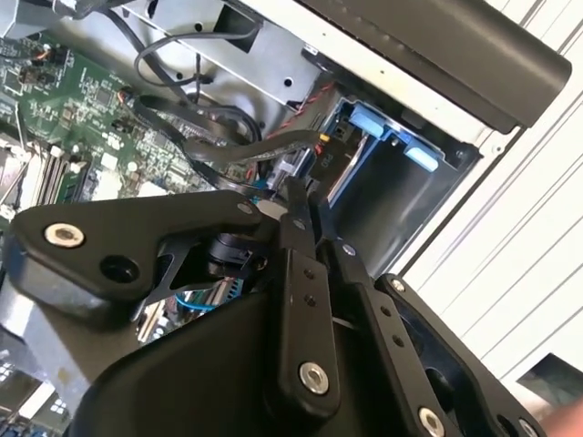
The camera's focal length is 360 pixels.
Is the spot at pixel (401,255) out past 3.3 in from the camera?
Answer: Yes
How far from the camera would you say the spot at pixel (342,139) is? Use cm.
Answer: Its depth is about 17.7 cm.
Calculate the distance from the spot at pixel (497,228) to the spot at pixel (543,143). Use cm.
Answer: They're about 8.5 cm apart.
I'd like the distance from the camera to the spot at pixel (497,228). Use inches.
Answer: Close to 13.6 in.
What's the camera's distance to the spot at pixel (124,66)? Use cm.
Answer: Close to 31.3 cm.
